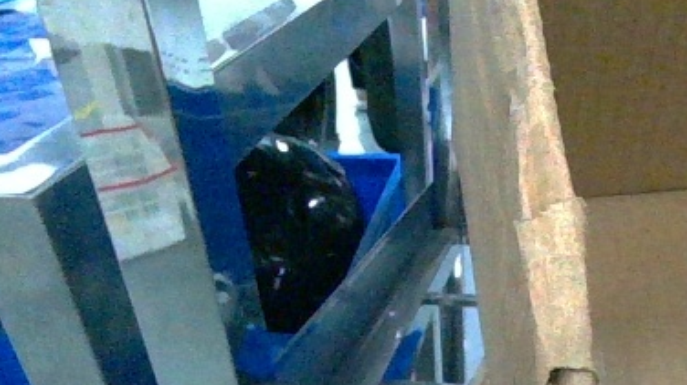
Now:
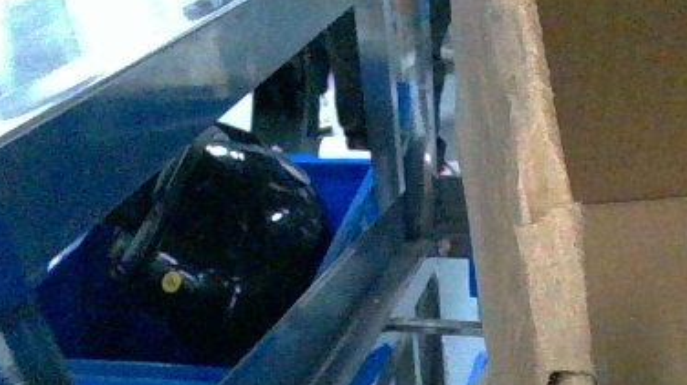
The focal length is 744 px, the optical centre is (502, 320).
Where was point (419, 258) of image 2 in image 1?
[445, 244]
